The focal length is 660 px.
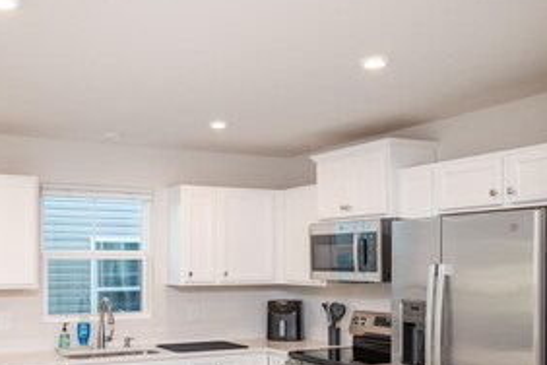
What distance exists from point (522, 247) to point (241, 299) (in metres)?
2.91

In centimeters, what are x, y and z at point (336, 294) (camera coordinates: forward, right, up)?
(519, 48, -88)

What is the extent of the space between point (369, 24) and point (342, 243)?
208 centimetres

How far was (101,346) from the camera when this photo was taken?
15.4 ft

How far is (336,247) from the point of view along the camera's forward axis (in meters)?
4.57

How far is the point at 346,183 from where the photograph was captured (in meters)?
4.52

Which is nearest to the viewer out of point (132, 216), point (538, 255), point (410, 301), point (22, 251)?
point (538, 255)

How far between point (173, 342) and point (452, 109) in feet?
8.82

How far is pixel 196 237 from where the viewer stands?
5.04 meters

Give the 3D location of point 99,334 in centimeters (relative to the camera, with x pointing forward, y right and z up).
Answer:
(472, -129, -113)

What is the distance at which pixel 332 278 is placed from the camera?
460 cm

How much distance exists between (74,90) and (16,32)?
0.87 meters

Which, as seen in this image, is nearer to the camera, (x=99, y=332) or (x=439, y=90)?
(x=439, y=90)

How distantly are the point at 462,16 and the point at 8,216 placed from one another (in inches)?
120

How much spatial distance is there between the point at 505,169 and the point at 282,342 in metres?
2.40

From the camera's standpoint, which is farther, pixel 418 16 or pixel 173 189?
pixel 173 189

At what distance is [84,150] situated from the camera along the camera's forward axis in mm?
4895

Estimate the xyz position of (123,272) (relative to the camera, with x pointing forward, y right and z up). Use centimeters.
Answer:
(506, -118, -71)

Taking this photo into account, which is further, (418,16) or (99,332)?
(99,332)

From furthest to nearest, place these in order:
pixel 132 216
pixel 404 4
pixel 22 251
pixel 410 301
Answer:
pixel 132 216, pixel 22 251, pixel 410 301, pixel 404 4

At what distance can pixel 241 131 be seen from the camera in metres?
4.67

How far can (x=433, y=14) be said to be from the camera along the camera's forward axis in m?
2.61

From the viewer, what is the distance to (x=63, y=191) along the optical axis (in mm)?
4820
